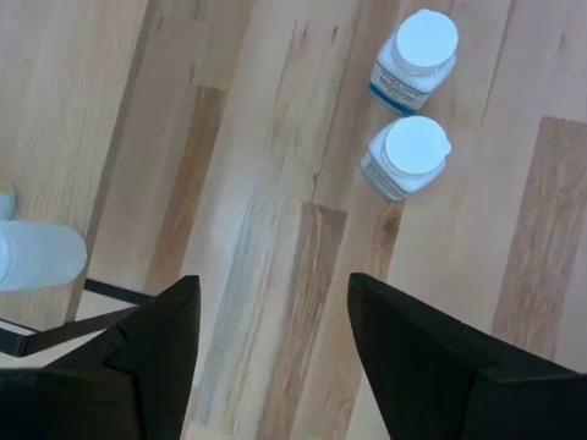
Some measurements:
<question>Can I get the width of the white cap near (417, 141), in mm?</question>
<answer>Just about 40mm.</answer>
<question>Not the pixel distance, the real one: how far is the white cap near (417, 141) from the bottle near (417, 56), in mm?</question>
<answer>My estimate is 58mm.</answer>
